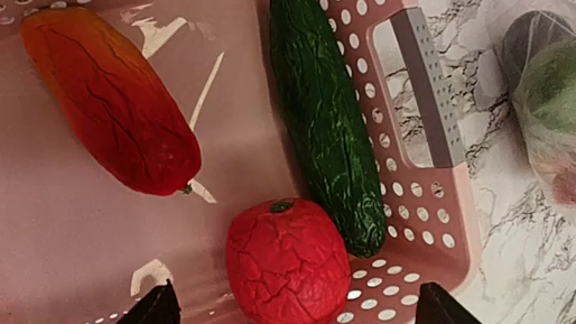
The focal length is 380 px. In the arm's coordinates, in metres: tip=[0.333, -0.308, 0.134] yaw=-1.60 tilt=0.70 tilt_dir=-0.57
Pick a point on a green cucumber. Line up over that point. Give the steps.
Green cucumber: pixel (314, 85)
Spot straight below the gripper: (229, 250)
Error right in the image ≈ 0.047 m
Error up in the image ≈ 0.081 m
Image right, in the arm's axes = (cos(yaw), sin(yaw)) = (cos(-1.60), sin(-1.60)) = (-0.029, -1.000)
Image up, in the arm's axes = (-sin(yaw), cos(yaw)) = (1.000, -0.029)
Move = error right × image right + error up × image up = 0.047 × (-0.029, -1.000) + 0.081 × (1.000, -0.029) = (0.080, -0.049) m
New position = tip + move = (0.333, -0.308) + (0.080, -0.049) = (0.413, -0.357) m
Length of the move = √(0.080² + (-0.049)²) = 0.094 m
Lined up before moving (within 0.02 m)? 0.094 ≥ 0.02, so no
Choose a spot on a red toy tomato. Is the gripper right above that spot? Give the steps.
Red toy tomato: pixel (287, 256)
Spot straight below the gripper: (229, 250)
Error right in the image ≈ 0.021 m
Error up in the image ≈ 0.000 m
Image right, in the arm's axes = (cos(yaw), sin(yaw)) = (cos(-1.60), sin(-1.60)) = (-0.029, -1.000)
Image up, in the arm's axes = (-sin(yaw), cos(yaw)) = (1.000, -0.029)
Move = error right × image right + error up × image up = 0.021 × (-0.029, -1.000) + 0.000 × (1.000, -0.029) = (-0.001, -0.021) m
New position = tip + move = (0.333, -0.308) + (-0.001, -0.021) = (0.332, -0.329) m
Length of the move = √((-0.001)² + (-0.021)²) = 0.021 m
Lined up (within 0.02 m)? 0.021 ≥ 0.02, so no
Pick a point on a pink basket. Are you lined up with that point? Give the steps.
Pink basket: pixel (40, 241)
Spot straight below the gripper: (229, 250)
Error right in the image ≈ -0.099 m
Error up in the image ≈ -0.004 m
Image right, in the arm's axes = (cos(yaw), sin(yaw)) = (cos(-1.60), sin(-1.60)) = (-0.029, -1.000)
Image up, in the arm's axes = (-sin(yaw), cos(yaw)) = (1.000, -0.029)
Move = error right × image right + error up × image up = -0.099 × (-0.029, -1.000) + (-0.004) × (1.000, -0.029) = (-0.001, 0.099) m
New position = tip + move = (0.333, -0.308) + (-0.001, 0.099) = (0.332, -0.209) m
Length of the move = √((-0.001)² + 0.099²) = 0.099 m
Lined up (within 0.02 m)? 0.099 ≥ 0.02, so no
